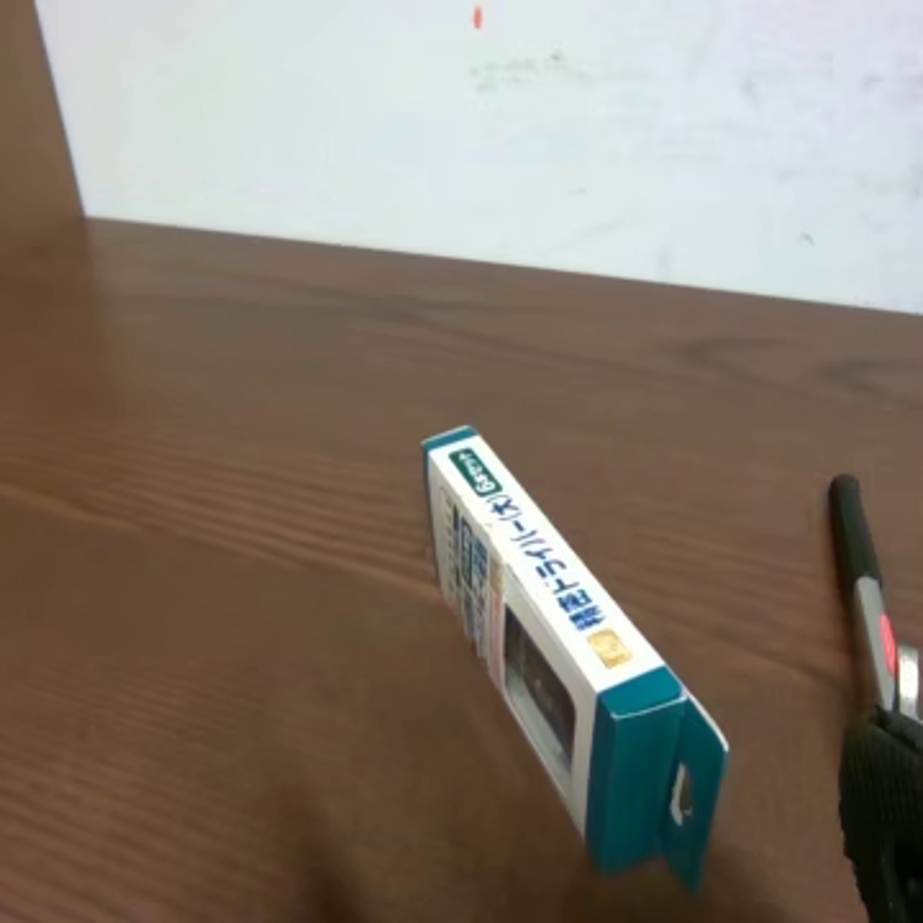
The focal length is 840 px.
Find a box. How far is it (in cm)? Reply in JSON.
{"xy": [619, 729], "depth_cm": 20.6}
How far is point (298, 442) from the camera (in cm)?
43.9
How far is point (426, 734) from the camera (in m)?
0.291
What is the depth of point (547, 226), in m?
0.605
